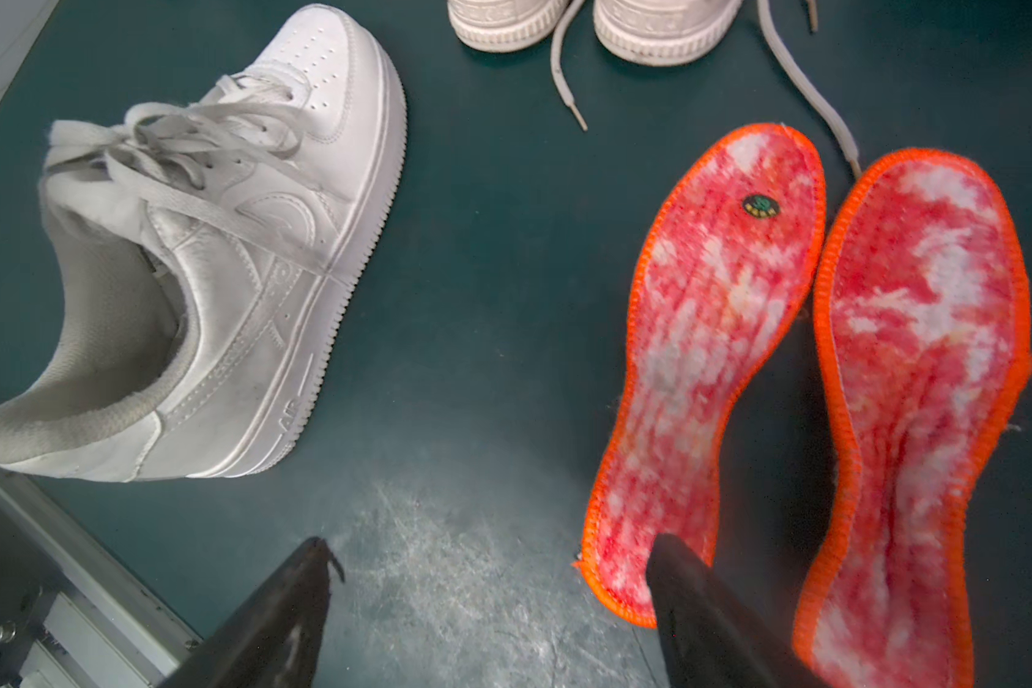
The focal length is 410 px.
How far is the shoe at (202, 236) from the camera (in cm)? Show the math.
Real size ≈ 21.1 cm
Edges: (136, 478), (249, 66)
Size in pixels = sqrt((249 - 136)^2 + (478 - 66)^2) = 427 px
Distance = focal length * real size / size in pixels = 410 * 21.1 / 427 = 20.3 cm
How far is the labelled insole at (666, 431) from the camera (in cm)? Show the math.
Real size ≈ 24.4 cm
Edges: (605, 604), (776, 125)
Size in pixels = sqrt((776 - 605)^2 + (604 - 125)^2) = 509 px
Distance = focal length * real size / size in pixels = 410 * 24.4 / 509 = 19.7 cm
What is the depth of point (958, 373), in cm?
17.4
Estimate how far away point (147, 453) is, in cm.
18.3
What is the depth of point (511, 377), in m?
0.232
